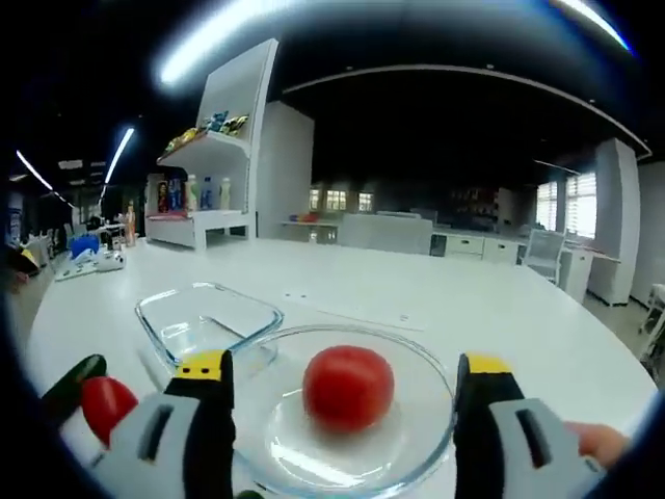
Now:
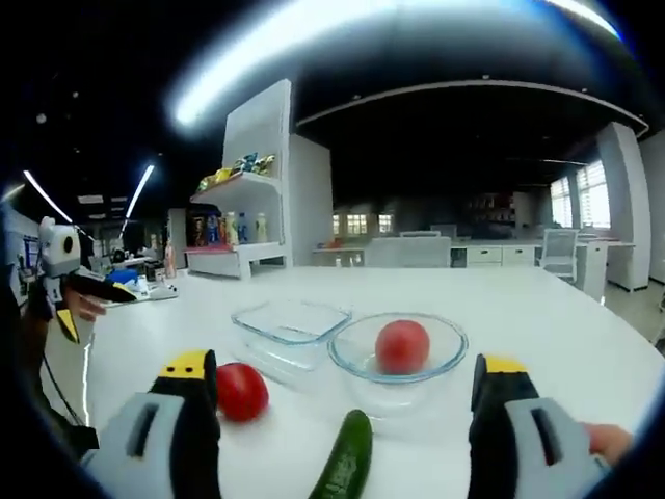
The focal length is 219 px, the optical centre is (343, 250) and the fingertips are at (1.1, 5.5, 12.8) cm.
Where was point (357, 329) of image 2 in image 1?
[290, 341]
